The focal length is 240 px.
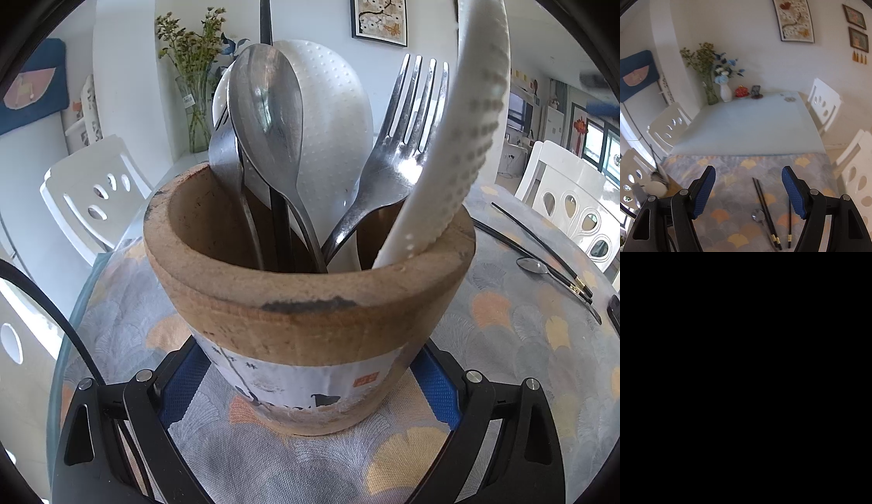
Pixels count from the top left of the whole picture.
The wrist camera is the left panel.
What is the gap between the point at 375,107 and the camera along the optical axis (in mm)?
860

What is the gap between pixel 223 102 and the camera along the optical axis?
72 mm

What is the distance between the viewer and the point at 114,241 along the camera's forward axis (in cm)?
38.2

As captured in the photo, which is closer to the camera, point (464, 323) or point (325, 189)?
point (325, 189)

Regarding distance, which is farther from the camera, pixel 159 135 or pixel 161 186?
pixel 159 135

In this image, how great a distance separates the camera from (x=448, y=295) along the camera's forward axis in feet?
0.14

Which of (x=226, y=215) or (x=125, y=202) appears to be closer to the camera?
(x=226, y=215)

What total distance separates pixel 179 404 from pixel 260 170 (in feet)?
0.29

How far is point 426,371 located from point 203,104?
0.89 meters

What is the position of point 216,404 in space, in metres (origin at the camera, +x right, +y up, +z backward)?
(-0.056, -0.089, -0.119)

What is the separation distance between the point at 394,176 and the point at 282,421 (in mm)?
102

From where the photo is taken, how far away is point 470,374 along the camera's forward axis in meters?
0.06

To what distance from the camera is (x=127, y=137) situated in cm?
52.3

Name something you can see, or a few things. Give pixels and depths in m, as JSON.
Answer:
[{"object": "wooden utensil holder", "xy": [311, 310], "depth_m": 0.033}, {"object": "spoon", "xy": [268, 116], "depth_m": 0.074}]

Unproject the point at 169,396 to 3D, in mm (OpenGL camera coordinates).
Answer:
(-47, -46, -61)

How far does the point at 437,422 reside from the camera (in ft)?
0.34

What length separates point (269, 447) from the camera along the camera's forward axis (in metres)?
0.10

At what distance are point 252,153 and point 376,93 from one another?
1059mm
